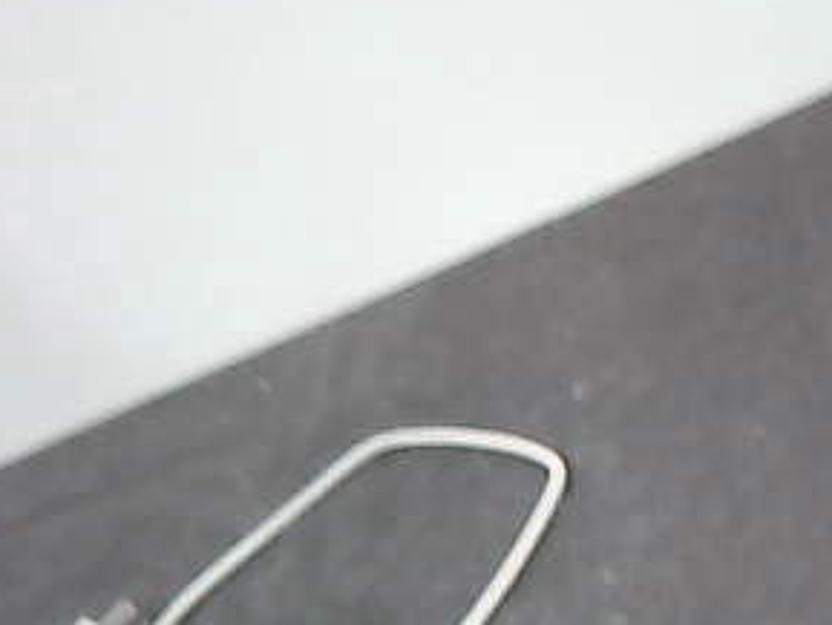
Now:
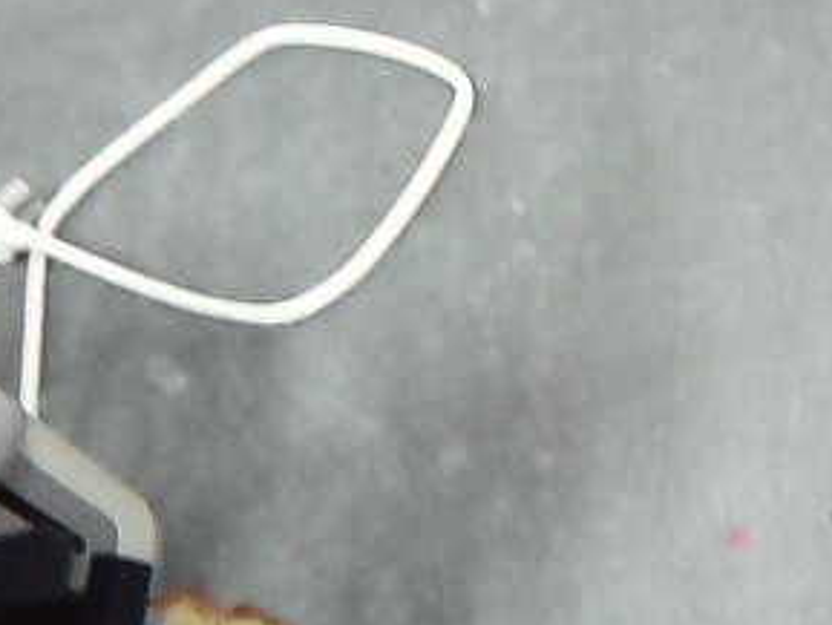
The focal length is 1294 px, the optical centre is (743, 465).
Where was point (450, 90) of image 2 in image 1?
[544, 472]
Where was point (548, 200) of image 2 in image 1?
[640, 569]
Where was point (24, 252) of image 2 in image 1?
out of view
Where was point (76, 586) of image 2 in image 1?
out of view
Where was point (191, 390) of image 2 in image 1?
out of view
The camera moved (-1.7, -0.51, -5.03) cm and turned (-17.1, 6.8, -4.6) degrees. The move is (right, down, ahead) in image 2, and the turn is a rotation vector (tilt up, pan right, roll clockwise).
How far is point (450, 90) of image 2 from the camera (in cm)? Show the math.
Same point in image 1: (544, 472)
Lens distortion: small
With the camera's turn undone = (544, 472) rotated by (17.1, -6.8, 4.6) degrees = (385, 45)
Disparity in x = 385 − 450 = -65 px
Pixels from centre = 385 − 743 = -358 px
Depth = (focal length × move right − pixels from centre × move ahead) ÷ disparity = (1294 × (-1.7) − (-358) × (-5.03)) ÷ (-65) = (-2199.8 − 1800.74) ÷ (-65) = -4000.54 ÷ (-65) = 61.5 cm
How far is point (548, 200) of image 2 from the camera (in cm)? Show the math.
Same point in image 1: (640, 569)
Lens distortion: small
With the camera's turn undone = (640, 569) rotated by (17.1, -6.8, 4.6) degrees = (486, 161)
Disparity in x = 486 − 548 = -62 px
Pixels from centre = 486 − 743 = -257 px
Depth = (focal length × move right − pixels from centre × move ahead) ÷ disparity = (1294 × (-1.7) − (-257) × (-5.03)) ÷ (-62) = (-2199.8 − 1292.71) ÷ (-62) = -3492.51 ÷ (-62) = 56.3 cm
